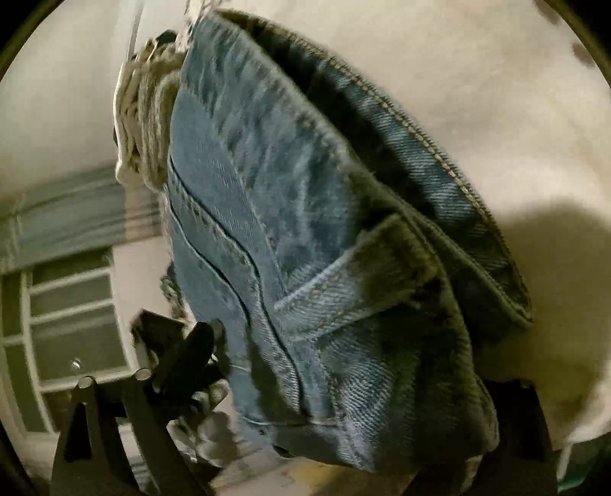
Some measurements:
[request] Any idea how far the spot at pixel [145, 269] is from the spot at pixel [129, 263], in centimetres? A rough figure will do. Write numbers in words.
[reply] Eighteen centimetres
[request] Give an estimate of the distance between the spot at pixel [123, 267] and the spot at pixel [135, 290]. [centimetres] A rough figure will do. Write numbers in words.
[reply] Twenty-five centimetres
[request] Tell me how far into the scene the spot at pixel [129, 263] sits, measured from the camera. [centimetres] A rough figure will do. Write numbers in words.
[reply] One hundred sixty-three centimetres
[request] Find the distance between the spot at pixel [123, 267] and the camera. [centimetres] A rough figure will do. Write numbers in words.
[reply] One hundred fifty-nine centimetres
